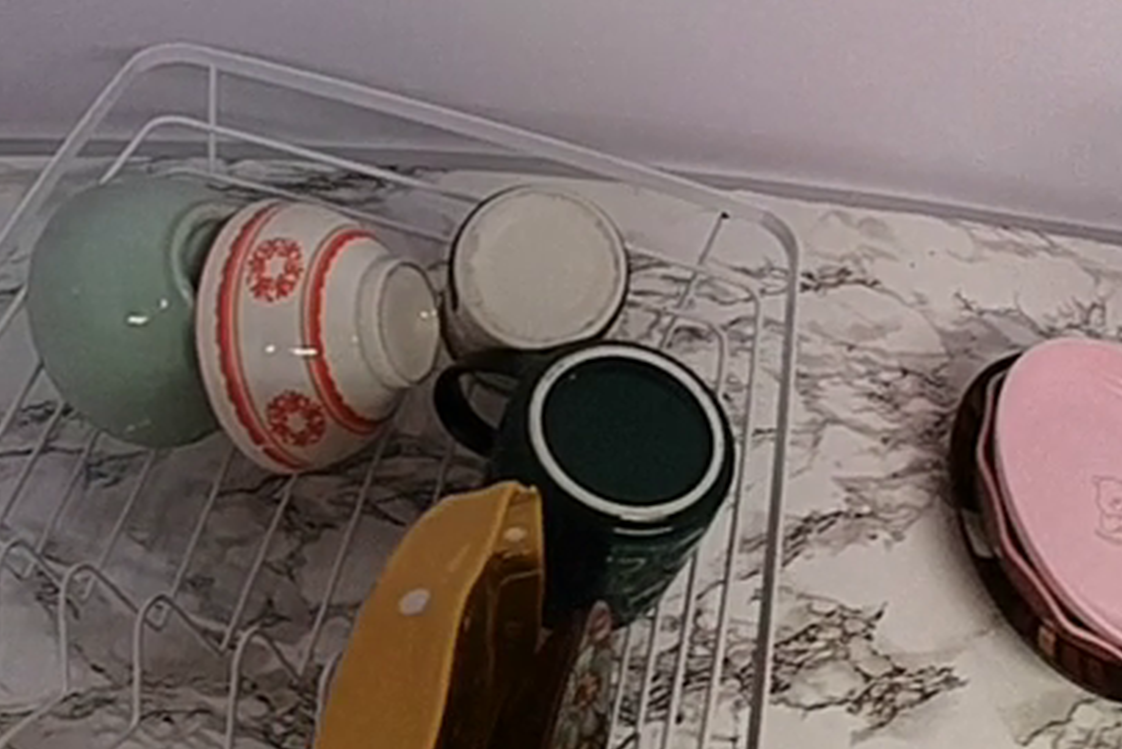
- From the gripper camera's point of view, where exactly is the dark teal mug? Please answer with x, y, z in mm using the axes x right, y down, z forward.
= [25, 22, 317]
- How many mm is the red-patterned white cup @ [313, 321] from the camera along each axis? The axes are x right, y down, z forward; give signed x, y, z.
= [-85, -18, 333]
